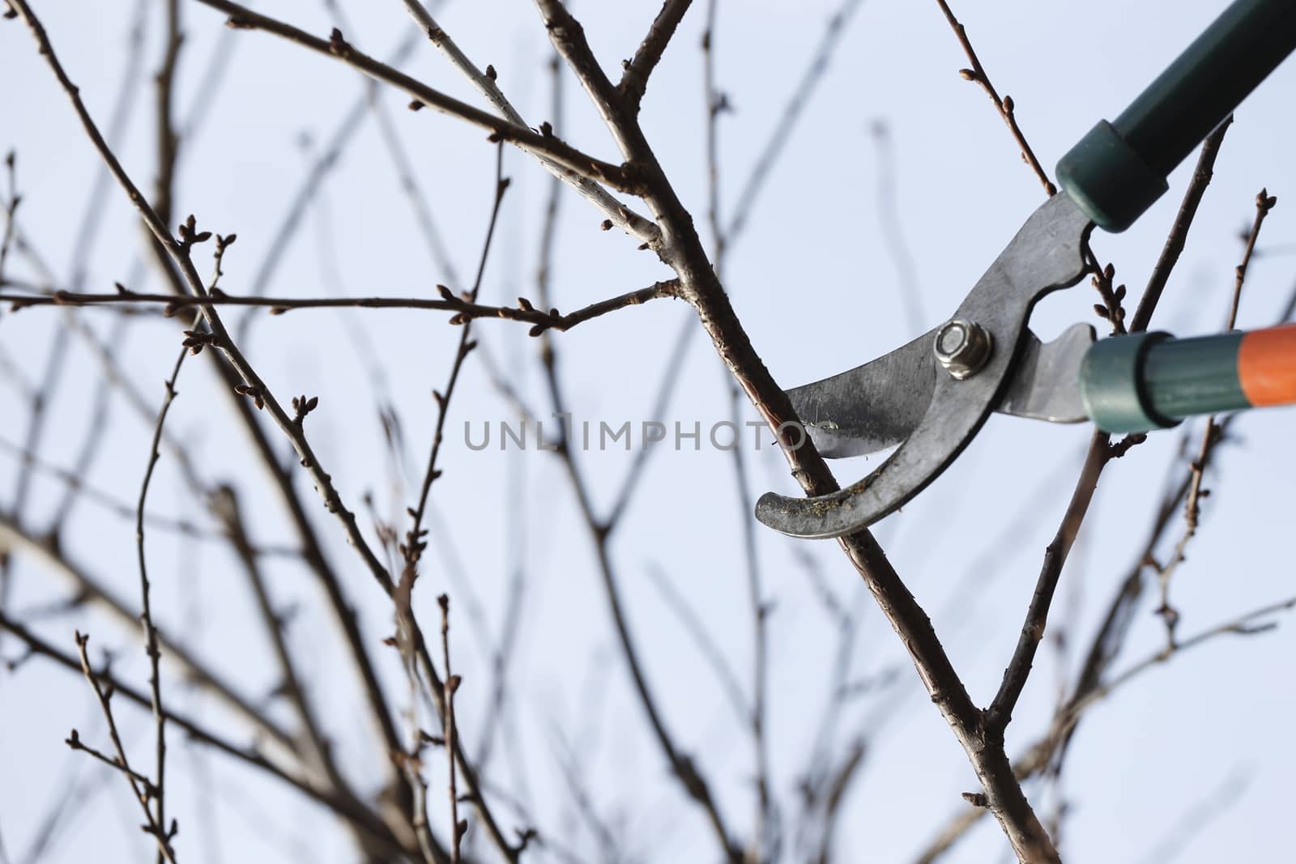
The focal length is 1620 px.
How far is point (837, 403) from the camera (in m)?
0.574
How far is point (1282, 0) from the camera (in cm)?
49.3
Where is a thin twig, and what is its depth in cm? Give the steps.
Position in the image: (1090, 472)
Endpoints: (997, 731), (1225, 125)
Apparent size = sqrt((1225 - 997)^2 + (731 - 125)^2) = 647 px
Real size ≈ 21.5 cm
Distance from the camera = focal length * real size / apparent size = 1620 * 21.5 / 647 = 53.8 cm
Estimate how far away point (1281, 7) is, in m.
0.493
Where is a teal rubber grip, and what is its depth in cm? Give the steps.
Position in the image: (1160, 380)
Endpoints: (1080, 390), (1237, 371)
Apparent size = sqrt((1237 - 1080)^2 + (390 - 371)^2) = 158 px
Real size ≈ 4.7 cm
Distance from the camera = focal length * real size / apparent size = 1620 * 4.7 / 158 = 48.2 cm
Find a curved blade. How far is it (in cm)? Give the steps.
Position in the image: (952, 397)
Endpoints: (829, 537), (1085, 215)
Apparent size = sqrt((1085 - 829)^2 + (537 - 215)^2) = 411 px
Real size ≈ 13.6 cm
Distance from the camera = focal length * real size / apparent size = 1620 * 13.6 / 411 = 53.6 cm
